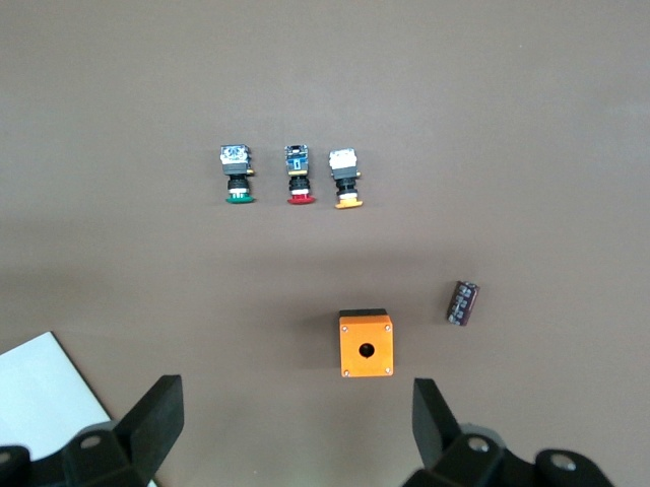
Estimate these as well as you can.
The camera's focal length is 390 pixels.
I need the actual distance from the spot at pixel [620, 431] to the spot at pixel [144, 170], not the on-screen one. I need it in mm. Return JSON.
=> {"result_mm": 844}
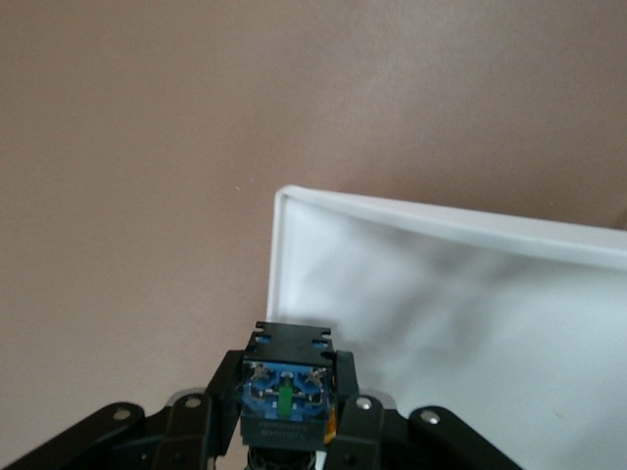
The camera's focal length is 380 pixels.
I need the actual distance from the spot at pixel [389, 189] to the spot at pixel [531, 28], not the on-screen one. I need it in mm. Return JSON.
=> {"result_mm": 111}
